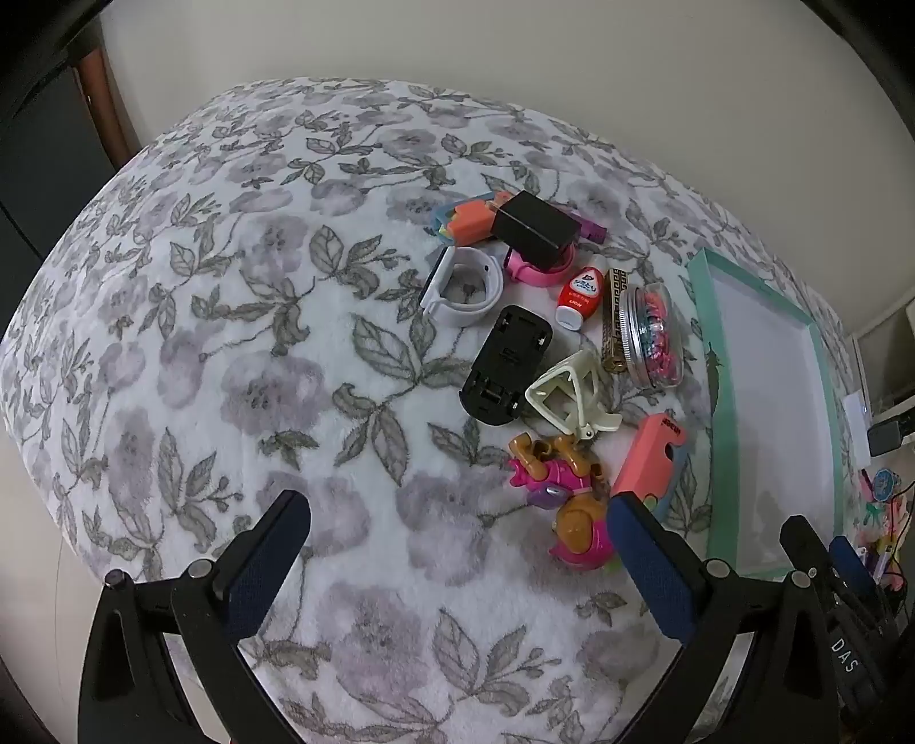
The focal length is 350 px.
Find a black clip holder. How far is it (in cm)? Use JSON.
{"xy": [506, 372], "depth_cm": 19.2}
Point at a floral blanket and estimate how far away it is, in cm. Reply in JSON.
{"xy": [258, 372], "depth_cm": 19.8}
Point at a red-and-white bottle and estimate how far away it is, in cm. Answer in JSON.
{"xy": [581, 295], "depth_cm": 22.3}
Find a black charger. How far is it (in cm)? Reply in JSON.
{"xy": [535, 230], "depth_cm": 20.6}
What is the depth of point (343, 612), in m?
0.156
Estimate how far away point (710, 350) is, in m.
0.235
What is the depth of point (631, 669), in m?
0.154
